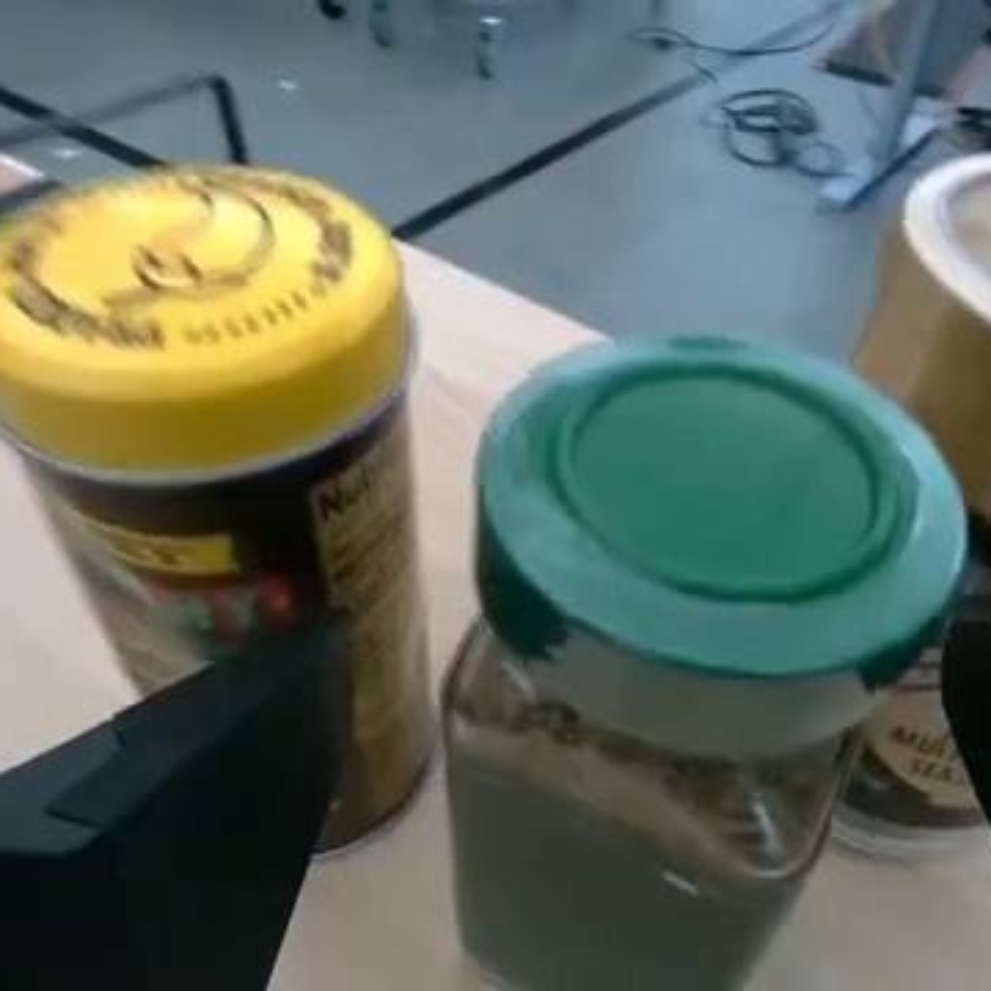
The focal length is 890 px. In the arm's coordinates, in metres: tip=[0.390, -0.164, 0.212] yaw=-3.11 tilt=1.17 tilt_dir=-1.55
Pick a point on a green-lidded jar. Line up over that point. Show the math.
Green-lidded jar: pixel (692, 606)
Going straight down, the gripper lands at: (657, 653)
Offset right in the image ≈ -0.001 m
Offset up in the image ≈ -0.020 m (measured in the arm's xy plane; from this camera angle, the point appears above the landing spot)
Image right, in the arm's axes = (cos(yaw), sin(yaw)) = (cos(-3.11), sin(-3.11)) = (-1.000, -0.032)
Image up, in the arm's axes = (-sin(yaw), cos(yaw)) = (0.032, -1.000)
Move = offset right · image right + offset up · image up = -0.001 · (-1.000, -0.032) + (-0.020) · (0.032, -1.000) = (0.000, 0.020) m
New position = tip + move = (0.390, -0.164) + (0.000, 0.020) = (0.390, -0.144) m
Distance to move = √(0.000² + 0.020²) = 0.02000 m
Lined up before the move (within 0.02 m)? 0.02000 ≥ 0.02, so no
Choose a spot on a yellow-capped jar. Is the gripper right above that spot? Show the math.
Yellow-capped jar: pixel (196, 469)
Going straight down, the gripper lands at: (657, 653)
Offset right in the image ≈ -0.050 m
Offset up in the image ≈ 0.004 m
Image right, in the arm's axes = (cos(yaw), sin(yaw)) = (cos(-3.11), sin(-3.11)) = (-1.000, -0.032)
Image up, in the arm's axes = (-sin(yaw), cos(yaw)) = (0.032, -1.000)
Move = offset right · image right + offset up · image up = -0.050 · (-1.000, -0.032) + 0.004 · (0.032, -1.000) = (0.050, -0.002) m
New position = tip + move = (0.390, -0.164) + (0.050, -0.002) = (0.440, -0.166) m
Distance to move = √(0.050² + (-0.002)²) = 0.050 m
Lined up (within 0.02 m)? 0.050 ≥ 0.02, so no
